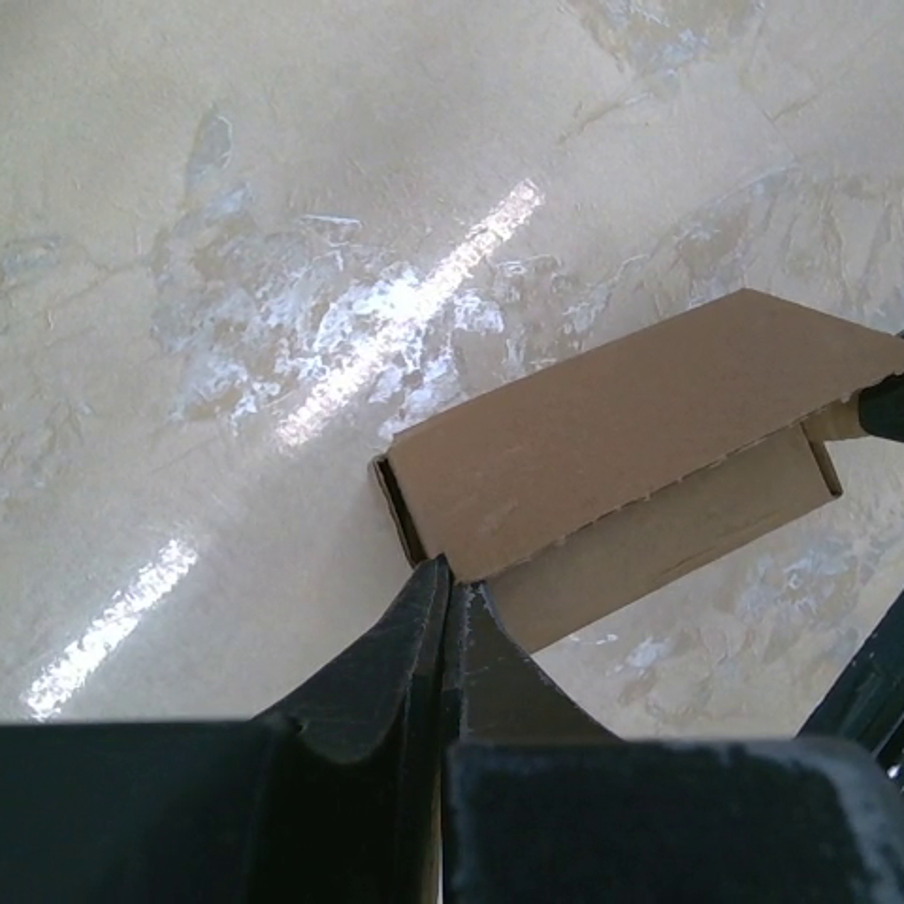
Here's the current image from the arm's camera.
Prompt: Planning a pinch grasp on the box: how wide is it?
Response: The physical width of the box comes out to 6.0 centimetres.

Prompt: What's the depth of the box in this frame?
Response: Judging by eye, the box is 15.3 centimetres from the camera.

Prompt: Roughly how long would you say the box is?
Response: In the real world, the longest dimension of the box is about 11.0 centimetres.

